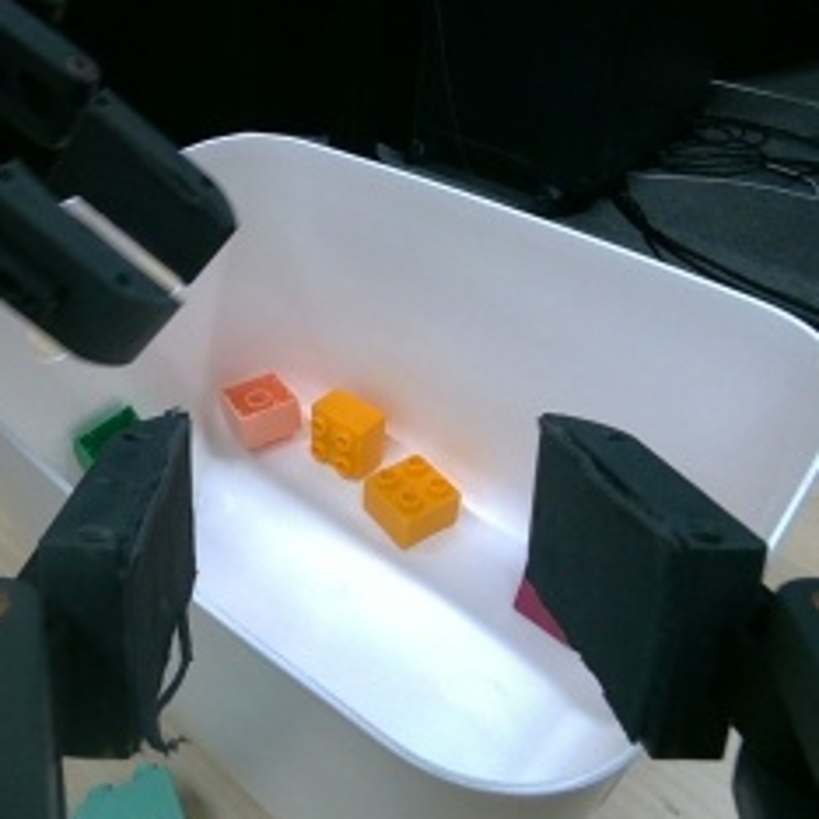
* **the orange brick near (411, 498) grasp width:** 3.6 centimetres
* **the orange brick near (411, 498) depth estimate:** 33.7 centimetres
